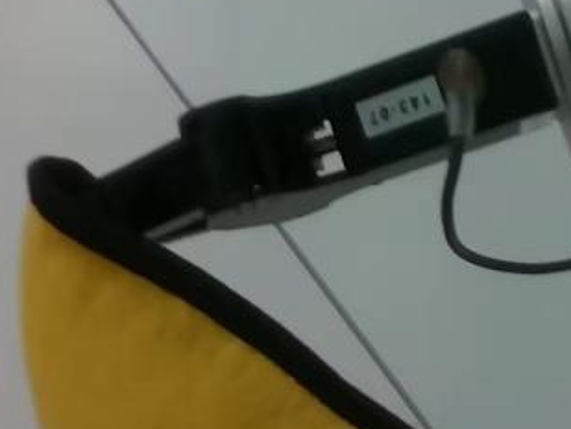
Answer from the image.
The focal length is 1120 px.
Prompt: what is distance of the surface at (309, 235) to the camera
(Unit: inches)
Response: 25.0

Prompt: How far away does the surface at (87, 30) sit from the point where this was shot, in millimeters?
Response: 664

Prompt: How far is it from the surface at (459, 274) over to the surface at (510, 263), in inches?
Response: 1.4

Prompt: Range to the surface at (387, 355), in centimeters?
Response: 60.4

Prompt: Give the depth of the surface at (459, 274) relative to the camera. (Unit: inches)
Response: 25.7

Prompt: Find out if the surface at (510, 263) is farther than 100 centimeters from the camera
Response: no

